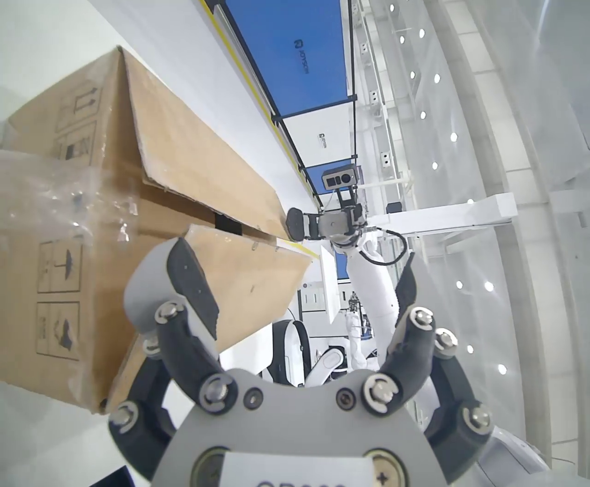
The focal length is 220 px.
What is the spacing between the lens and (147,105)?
0.148 meters

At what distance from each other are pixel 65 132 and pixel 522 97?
8.080m

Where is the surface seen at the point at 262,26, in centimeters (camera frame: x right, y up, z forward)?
(-34.0, 193.8, 185.4)

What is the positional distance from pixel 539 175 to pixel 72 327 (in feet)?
27.094

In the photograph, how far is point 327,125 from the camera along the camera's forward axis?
3088 mm

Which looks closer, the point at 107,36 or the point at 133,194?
the point at 133,194

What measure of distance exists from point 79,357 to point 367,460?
0.485 feet

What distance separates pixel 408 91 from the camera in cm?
761.5

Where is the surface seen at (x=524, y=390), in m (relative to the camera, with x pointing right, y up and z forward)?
(6.051, -3.977, 5.286)

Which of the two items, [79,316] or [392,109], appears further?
[392,109]

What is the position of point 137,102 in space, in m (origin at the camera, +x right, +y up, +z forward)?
(-0.109, 0.094, 0.139)

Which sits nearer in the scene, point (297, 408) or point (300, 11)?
point (297, 408)

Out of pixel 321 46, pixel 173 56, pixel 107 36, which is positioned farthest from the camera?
pixel 321 46

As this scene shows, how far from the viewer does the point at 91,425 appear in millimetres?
223

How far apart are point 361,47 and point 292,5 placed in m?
7.315

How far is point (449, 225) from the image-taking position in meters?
5.855

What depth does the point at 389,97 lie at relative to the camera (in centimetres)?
771.2

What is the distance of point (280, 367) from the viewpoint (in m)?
1.678

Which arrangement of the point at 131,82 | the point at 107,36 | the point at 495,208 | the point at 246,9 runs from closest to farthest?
the point at 131,82 < the point at 107,36 < the point at 246,9 < the point at 495,208

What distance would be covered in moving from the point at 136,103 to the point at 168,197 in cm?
6.6

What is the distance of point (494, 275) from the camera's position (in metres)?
6.390

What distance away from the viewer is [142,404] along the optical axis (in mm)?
70

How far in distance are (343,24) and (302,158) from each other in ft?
6.671
